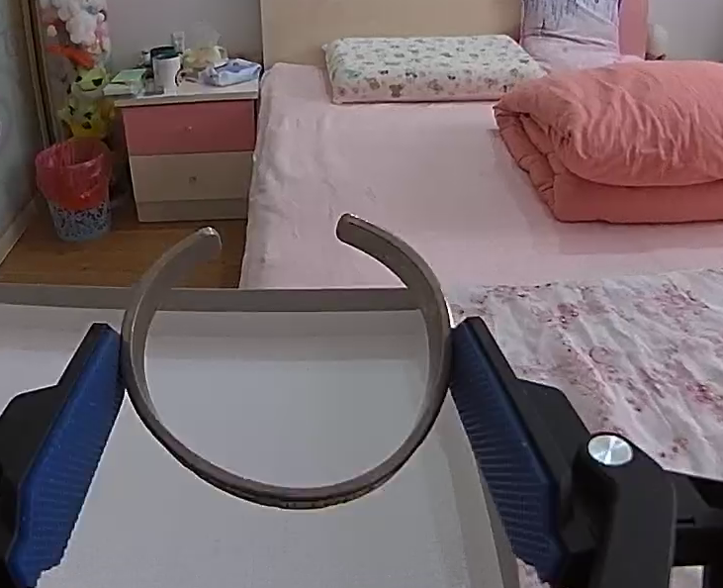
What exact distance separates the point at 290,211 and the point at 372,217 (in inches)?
6.33

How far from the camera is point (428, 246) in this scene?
1.08 m

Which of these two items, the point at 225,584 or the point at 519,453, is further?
the point at 225,584

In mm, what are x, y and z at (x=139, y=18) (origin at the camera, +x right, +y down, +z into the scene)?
(-796, -981, 1939)

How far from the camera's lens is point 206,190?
196.0 cm

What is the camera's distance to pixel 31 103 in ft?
6.40

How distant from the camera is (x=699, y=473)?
273 millimetres

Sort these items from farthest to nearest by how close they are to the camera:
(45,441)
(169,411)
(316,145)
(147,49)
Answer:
1. (147,49)
2. (316,145)
3. (169,411)
4. (45,441)

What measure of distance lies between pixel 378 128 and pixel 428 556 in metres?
1.41

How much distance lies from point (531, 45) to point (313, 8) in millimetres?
776

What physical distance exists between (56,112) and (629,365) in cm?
219.8

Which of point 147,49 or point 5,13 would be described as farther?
point 147,49

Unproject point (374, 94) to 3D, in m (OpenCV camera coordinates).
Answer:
(0.042, -0.565, 1.682)

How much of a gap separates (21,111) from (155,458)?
206.2 centimetres

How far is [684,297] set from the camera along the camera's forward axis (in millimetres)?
401

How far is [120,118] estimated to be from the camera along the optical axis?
1.86 m

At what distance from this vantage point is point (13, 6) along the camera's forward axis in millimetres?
1708

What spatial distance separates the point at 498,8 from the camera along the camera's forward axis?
6.506ft

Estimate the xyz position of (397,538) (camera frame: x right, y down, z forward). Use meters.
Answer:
(0.018, 0.107, 0.252)

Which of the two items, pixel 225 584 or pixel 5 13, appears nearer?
pixel 225 584

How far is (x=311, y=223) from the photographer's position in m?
1.14

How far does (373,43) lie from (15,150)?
51.62 inches

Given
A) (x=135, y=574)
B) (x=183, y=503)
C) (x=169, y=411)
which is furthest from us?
(x=169, y=411)
